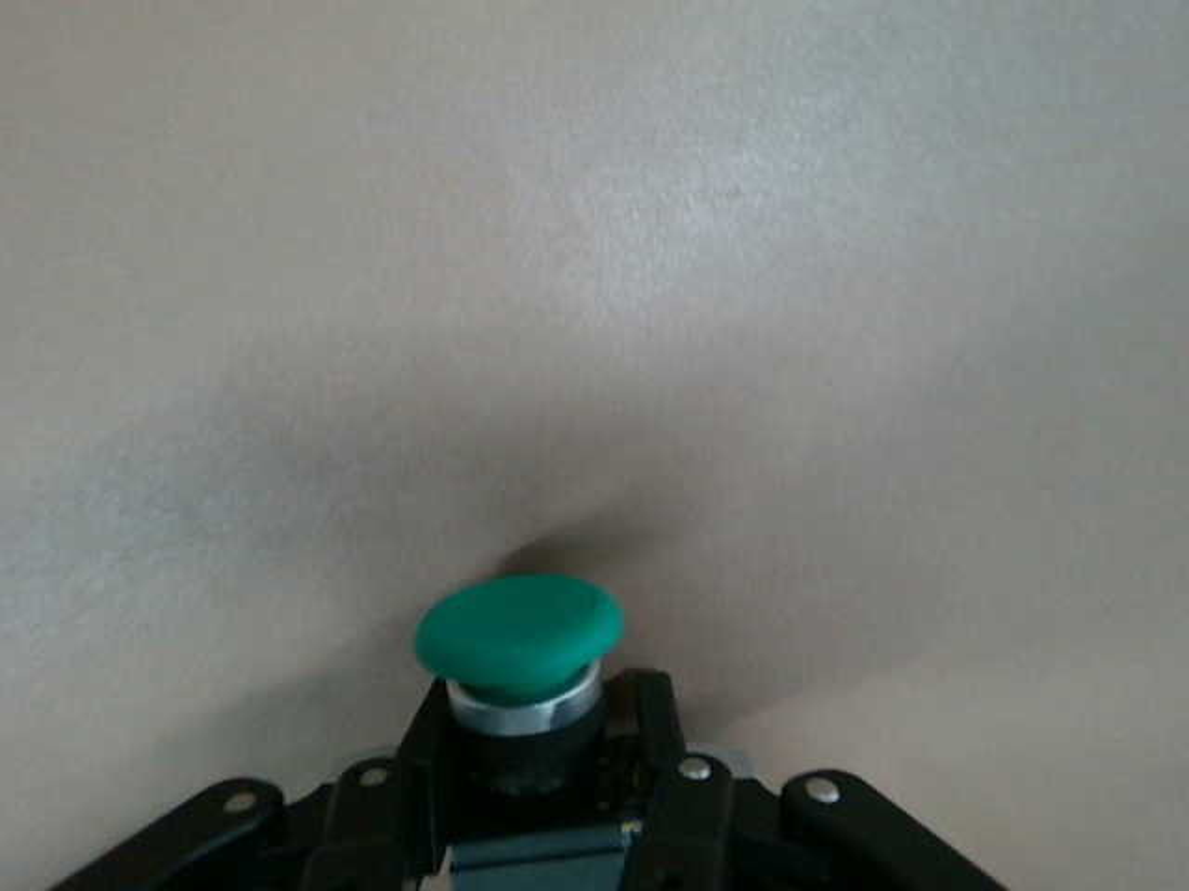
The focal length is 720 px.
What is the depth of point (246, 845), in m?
0.10
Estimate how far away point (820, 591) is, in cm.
15.4
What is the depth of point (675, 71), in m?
0.14
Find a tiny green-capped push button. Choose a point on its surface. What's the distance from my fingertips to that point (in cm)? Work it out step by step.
Where the fingertips would meet: pixel (551, 710), depth ≈ 16.4 cm
Tiny green-capped push button: pixel (513, 639), depth ≈ 12.6 cm
Ahead = object depth - fingertip depth = 12.6 - 16.4 = -3.8 cm
Right of the fingertips ≈ -0.4 cm
Down from the fingertips ≈ -2.6 cm
Total distance = √(ahead² + right² + down²) = √((-3.8)² + (-0.4)² + (-2.6)²) = 4.6 cm
